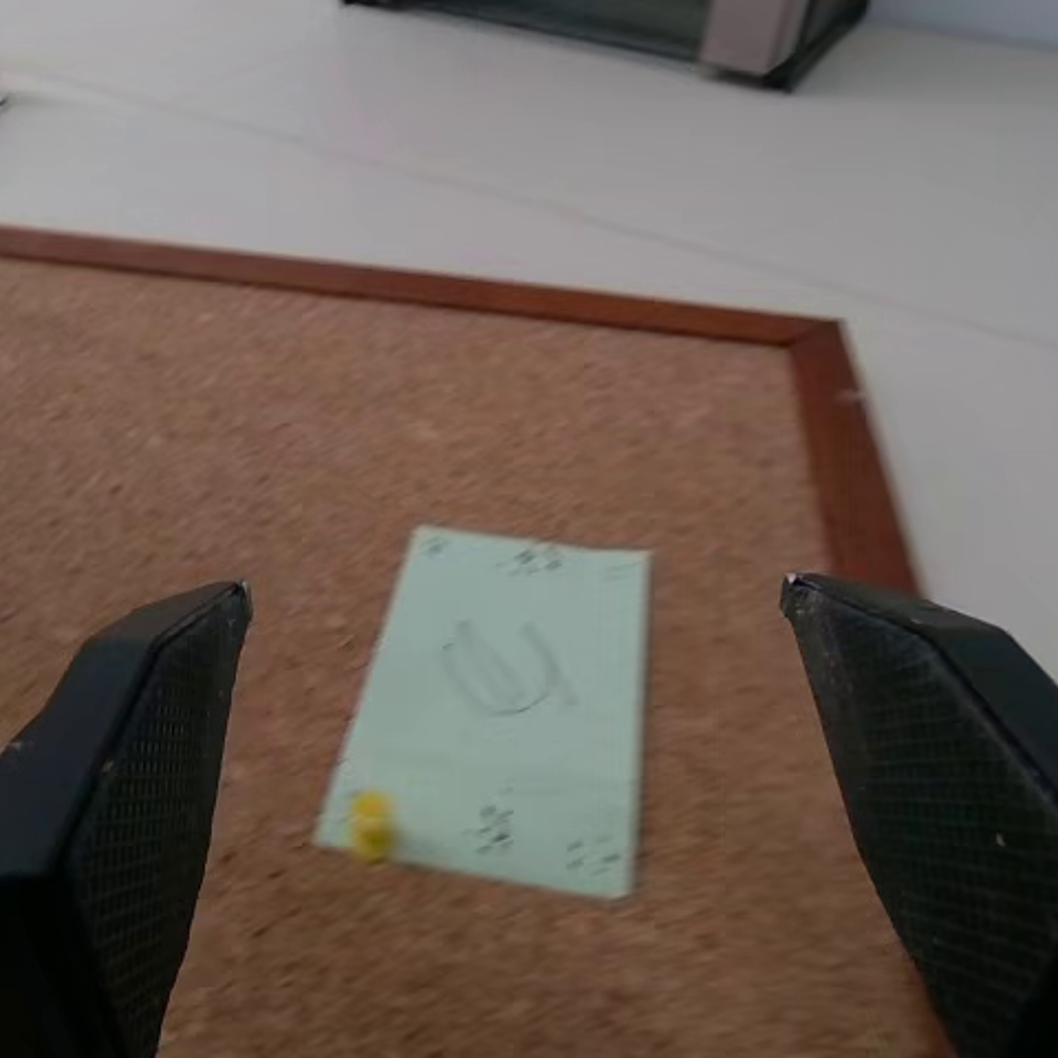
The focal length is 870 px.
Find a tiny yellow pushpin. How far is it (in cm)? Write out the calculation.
Position in the image: (371, 816)
Edges: (372, 792), (372, 862)
Size in pixels = 862 - 792 = 70 px
True size ≈ 1.1 cm
Distance = focal length * true size / size in pixels = 870 * 1.1 / 70 = 13.7 cm
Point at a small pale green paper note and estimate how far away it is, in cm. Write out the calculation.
Position in the image: (499, 717)
Edges: (362, 694), (640, 726)
Size in pixels = sqrt((640 - 362)^2 + (726 - 694)^2) = 280 px
True size ≈ 5.1 cm
Distance = focal length * true size / size in pixels = 870 * 5.1 / 280 = 15.8 cm
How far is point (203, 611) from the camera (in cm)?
9.1
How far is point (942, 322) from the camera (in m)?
0.29
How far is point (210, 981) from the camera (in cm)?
12.4
